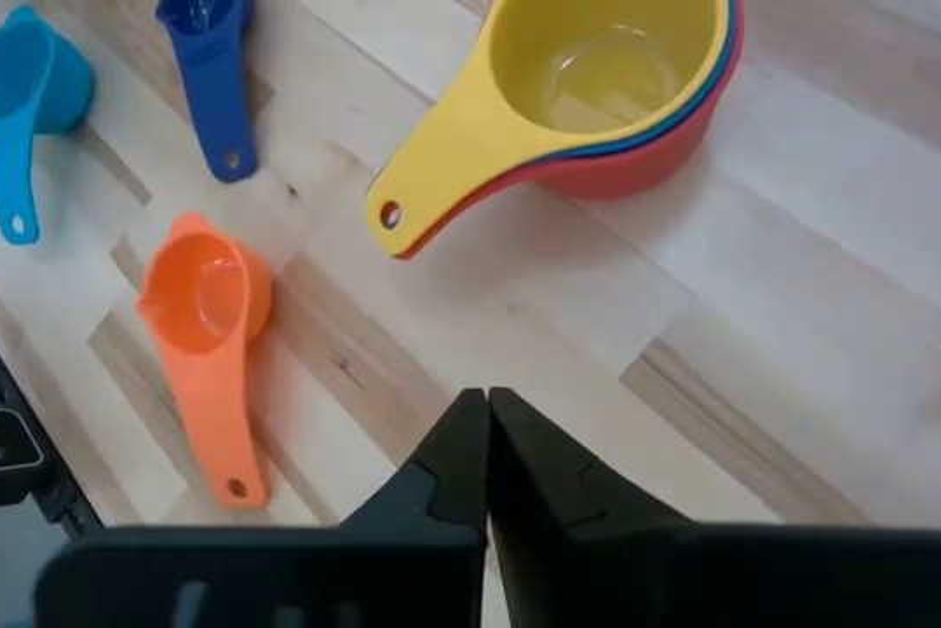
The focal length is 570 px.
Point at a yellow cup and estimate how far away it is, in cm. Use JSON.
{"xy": [598, 79], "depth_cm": 23.4}
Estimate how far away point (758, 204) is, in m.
0.210
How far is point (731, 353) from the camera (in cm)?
20.5
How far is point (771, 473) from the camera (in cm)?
19.5
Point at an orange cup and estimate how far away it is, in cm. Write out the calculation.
Pixel: (206, 332)
Edge pixels: (202, 471), (207, 221)
Size in pixels = √((207 − 202)² + (471 − 221)²) = 250 px
True size ≈ 11.6 cm
Distance from the camera = focal length × true size ÷ size in pixels = 570 × 11.6 ÷ 250 = 26.4 cm
